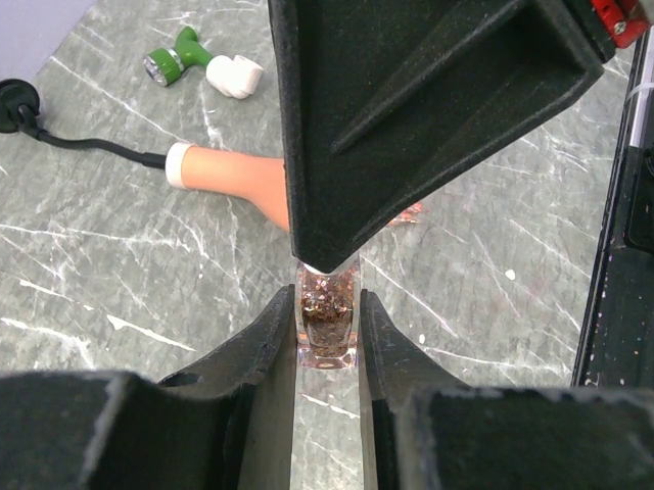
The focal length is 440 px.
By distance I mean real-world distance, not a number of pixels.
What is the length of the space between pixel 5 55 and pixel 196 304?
0.41 metres

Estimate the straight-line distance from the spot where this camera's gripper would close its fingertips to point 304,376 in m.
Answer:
0.27

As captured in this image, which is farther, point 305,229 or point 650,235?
point 650,235

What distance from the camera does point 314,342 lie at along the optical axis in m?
0.14

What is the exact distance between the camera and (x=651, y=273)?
39.5 cm

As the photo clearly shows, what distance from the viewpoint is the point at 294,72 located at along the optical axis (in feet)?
0.28

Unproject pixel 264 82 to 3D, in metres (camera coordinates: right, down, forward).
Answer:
(-0.076, -0.199, 0.544)

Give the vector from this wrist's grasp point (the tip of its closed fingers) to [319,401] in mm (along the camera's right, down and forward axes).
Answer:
(-9, 121, 243)

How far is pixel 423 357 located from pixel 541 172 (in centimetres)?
43.2

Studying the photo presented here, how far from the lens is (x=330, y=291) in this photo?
0.13m

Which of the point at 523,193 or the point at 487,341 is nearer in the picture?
the point at 487,341

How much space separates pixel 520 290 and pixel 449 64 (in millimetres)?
371

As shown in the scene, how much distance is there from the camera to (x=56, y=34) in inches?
23.80

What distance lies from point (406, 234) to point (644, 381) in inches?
9.69

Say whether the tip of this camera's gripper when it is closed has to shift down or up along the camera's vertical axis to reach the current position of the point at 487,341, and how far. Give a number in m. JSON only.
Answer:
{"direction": "down", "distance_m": 0.070}

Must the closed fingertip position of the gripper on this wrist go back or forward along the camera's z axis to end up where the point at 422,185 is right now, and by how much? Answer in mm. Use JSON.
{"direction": "back", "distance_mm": 45}

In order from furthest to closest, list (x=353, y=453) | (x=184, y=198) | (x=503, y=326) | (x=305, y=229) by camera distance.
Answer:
(x=184, y=198) → (x=503, y=326) → (x=353, y=453) → (x=305, y=229)

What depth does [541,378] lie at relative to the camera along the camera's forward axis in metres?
0.38

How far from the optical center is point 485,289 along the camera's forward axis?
1.354 ft

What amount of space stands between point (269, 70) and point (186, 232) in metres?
0.23

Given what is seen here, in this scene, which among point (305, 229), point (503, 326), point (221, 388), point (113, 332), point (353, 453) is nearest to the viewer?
point (221, 388)

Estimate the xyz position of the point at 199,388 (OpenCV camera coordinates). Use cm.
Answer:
(-2.0, 2.3, 7.0)

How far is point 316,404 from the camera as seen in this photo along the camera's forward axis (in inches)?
15.42

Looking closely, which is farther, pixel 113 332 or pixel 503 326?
pixel 113 332

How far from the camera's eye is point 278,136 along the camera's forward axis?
0.51 metres

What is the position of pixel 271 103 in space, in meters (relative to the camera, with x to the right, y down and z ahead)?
(-0.065, -0.168, 0.530)

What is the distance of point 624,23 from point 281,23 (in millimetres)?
63
